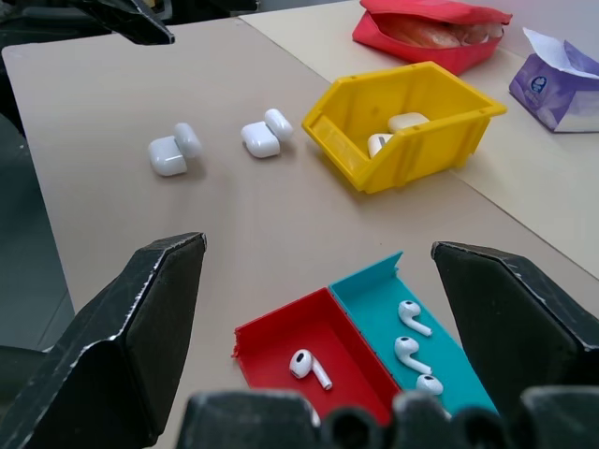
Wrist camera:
How far from the surface at (401, 280) is the nearer-to-bin open case at (266, 132) in centimeters?
=> 21.5
Guess how far the nearer-to-bin open case at (266, 132) is from the lens. Use centimeters.
=> 40.6
which one closer to camera, the surface at (524, 75) or the surface at (394, 181)?
=> surface at (394, 181)
Estimate the true distance between the surface at (363, 253) and the surface at (394, 181). Use centimeters.
=> 9.3
Give the depth of the surface at (401, 280) relative to the camera. Use centimeters.
=> 30.1
